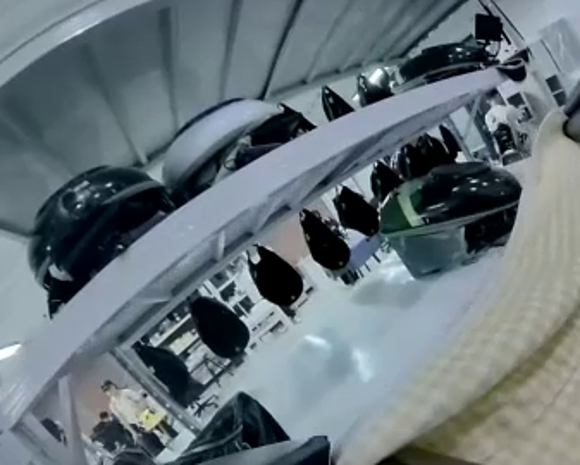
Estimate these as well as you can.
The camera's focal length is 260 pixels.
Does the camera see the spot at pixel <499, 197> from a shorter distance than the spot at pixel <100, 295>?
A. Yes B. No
B. No
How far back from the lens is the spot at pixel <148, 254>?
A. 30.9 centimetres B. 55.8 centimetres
A. 30.9 centimetres
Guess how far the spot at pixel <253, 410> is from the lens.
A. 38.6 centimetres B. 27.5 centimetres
A. 38.6 centimetres
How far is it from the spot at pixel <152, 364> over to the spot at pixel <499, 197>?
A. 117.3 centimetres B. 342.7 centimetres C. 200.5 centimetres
A. 117.3 centimetres
